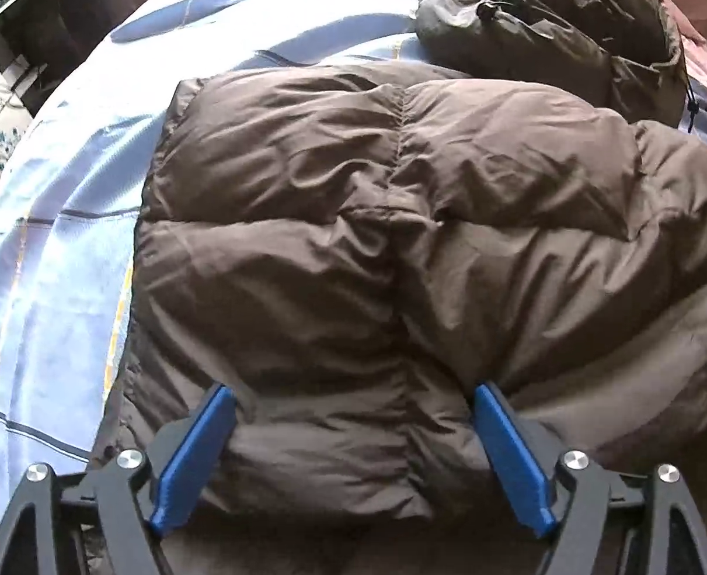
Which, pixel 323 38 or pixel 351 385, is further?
pixel 323 38

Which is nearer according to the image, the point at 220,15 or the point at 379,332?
the point at 379,332

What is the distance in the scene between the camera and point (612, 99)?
211 millimetres

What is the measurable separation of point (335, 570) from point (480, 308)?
5.54 inches

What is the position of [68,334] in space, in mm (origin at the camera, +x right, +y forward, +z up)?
(-204, 195, -33)

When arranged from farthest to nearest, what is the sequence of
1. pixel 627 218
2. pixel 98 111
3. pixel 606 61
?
pixel 98 111 → pixel 606 61 → pixel 627 218

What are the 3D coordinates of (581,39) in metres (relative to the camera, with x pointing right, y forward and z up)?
(0.200, 0.210, 0.218)

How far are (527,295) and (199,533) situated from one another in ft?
0.605

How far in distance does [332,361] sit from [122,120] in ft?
1.044

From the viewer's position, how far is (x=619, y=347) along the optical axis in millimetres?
120

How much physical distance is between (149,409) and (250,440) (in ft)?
0.170

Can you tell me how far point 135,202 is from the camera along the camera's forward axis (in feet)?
0.767

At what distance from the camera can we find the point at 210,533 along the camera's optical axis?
0.135 metres

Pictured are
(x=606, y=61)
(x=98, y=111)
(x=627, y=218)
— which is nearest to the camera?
(x=627, y=218)

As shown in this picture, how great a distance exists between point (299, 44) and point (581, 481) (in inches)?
15.69

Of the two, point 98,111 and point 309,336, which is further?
point 98,111

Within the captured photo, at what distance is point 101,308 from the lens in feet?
0.668

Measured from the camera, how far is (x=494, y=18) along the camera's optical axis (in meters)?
0.235

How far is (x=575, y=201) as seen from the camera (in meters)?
0.127

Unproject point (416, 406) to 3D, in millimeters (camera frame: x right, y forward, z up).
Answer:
(25, 137, -47)

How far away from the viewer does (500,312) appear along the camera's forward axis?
0.128 metres

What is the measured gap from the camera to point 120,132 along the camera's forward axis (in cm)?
26.2

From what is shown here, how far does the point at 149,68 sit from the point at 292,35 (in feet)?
0.578
